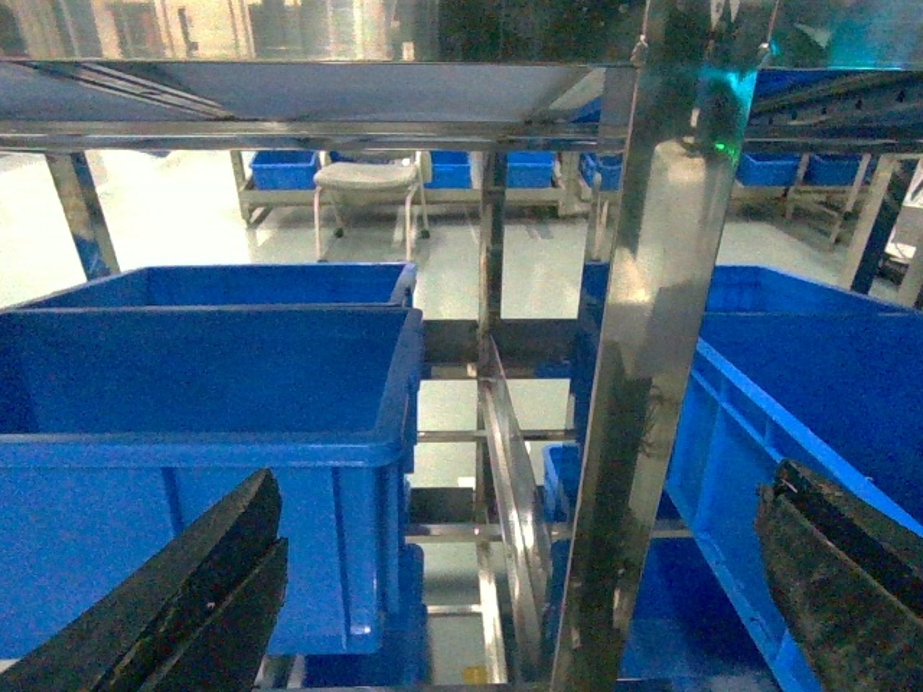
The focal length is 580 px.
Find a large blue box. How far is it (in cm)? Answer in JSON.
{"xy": [232, 284], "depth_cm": 98.2}
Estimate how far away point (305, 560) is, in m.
0.374
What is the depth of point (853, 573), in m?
0.081
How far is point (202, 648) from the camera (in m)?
0.075
